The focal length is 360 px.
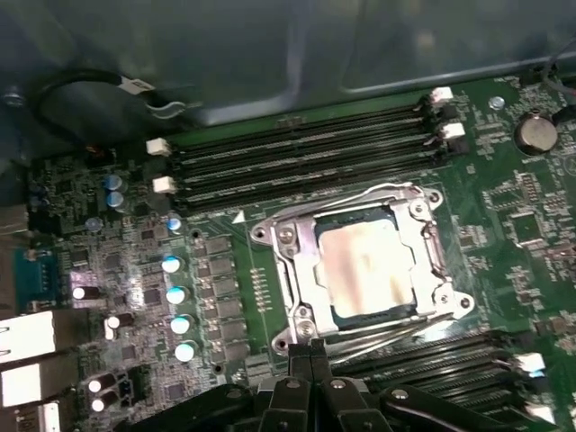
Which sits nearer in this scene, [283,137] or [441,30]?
[441,30]

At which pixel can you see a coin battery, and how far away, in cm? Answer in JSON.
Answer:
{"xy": [537, 132], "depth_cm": 19.3}

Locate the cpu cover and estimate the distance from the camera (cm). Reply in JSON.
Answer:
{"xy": [301, 265], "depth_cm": 17.5}

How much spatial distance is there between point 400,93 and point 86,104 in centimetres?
16.0

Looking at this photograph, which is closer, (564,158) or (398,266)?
(398,266)

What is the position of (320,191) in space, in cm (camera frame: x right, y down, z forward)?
(1.8, -1.5, 18.8)

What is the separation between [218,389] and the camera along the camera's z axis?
4.22 inches

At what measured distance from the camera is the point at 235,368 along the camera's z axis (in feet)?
0.557

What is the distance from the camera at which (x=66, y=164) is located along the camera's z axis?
18.7 centimetres

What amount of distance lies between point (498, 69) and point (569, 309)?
0.135 metres

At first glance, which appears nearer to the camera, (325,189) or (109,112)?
(109,112)

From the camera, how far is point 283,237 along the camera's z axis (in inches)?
7.04

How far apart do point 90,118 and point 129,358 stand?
114 mm

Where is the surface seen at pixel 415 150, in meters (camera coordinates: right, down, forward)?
(0.069, -0.037, 0.190)

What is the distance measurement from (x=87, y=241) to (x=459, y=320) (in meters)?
0.191

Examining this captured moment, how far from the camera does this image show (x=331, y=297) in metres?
0.171

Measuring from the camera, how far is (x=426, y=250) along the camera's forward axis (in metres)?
0.178

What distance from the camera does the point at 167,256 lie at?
179 mm

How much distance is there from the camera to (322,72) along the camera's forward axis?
170mm
